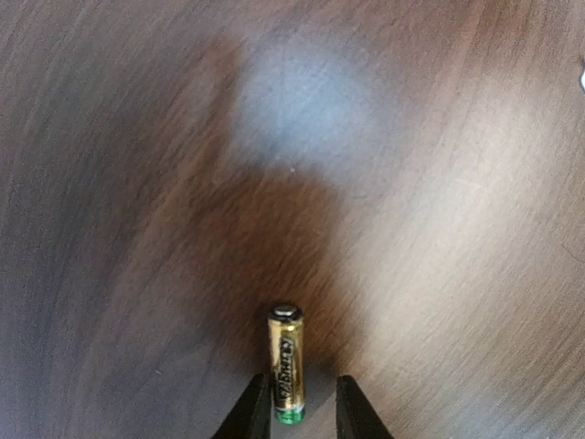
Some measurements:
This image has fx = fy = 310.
the spot at pixel [517, 368] depth (from camera) (millimeters) ... 103
the spot at pixel [328, 396] depth (from camera) (millimeters) ... 101
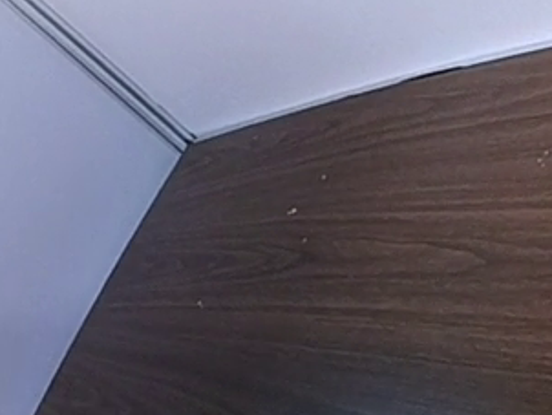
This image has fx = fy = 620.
the spot at pixel [64, 156] depth (from camera) (millimeters) ... 927
the spot at pixel [487, 406] depth (from camera) (millimeters) ... 353
